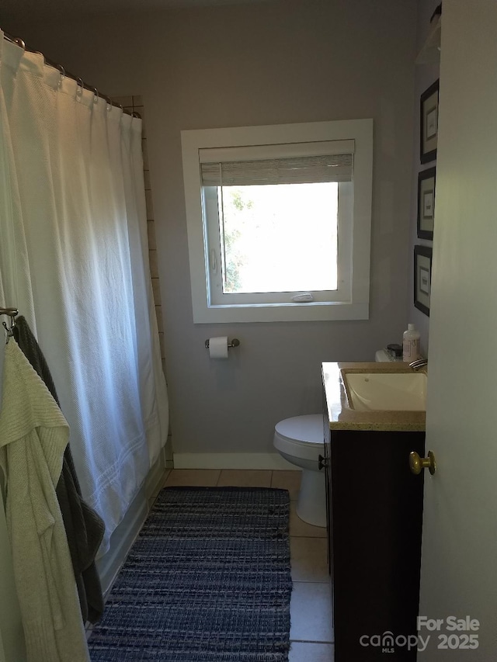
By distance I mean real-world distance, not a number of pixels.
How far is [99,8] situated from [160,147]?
695 millimetres

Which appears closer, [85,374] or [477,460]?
[477,460]

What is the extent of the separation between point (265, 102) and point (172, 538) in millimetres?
2224

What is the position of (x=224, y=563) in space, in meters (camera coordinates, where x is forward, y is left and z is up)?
(2.20, 0.11, -1.04)

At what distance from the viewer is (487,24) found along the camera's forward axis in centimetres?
80

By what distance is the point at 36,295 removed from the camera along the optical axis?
5.13 feet

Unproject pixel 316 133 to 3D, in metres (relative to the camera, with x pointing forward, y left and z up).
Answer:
(2.47, -0.34, 1.00)

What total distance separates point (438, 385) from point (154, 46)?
7.50ft

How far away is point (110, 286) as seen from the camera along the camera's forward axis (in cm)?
210

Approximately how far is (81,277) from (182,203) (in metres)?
1.00

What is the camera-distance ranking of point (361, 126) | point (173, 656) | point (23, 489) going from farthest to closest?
point (361, 126)
point (173, 656)
point (23, 489)

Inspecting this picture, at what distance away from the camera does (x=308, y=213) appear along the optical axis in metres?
2.66

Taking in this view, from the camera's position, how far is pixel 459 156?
0.94 meters

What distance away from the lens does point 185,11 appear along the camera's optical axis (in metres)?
2.43

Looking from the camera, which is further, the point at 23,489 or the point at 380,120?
the point at 380,120

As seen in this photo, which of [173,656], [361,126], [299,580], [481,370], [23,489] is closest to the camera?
[481,370]

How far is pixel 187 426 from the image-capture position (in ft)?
9.65

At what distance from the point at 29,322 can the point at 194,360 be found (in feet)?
4.80

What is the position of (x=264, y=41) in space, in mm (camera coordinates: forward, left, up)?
(2428, -79, 1437)

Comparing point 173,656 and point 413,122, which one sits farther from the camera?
point 413,122

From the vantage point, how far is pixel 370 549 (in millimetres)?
1482

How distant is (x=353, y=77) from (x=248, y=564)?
2.36 m

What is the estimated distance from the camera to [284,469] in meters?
2.94
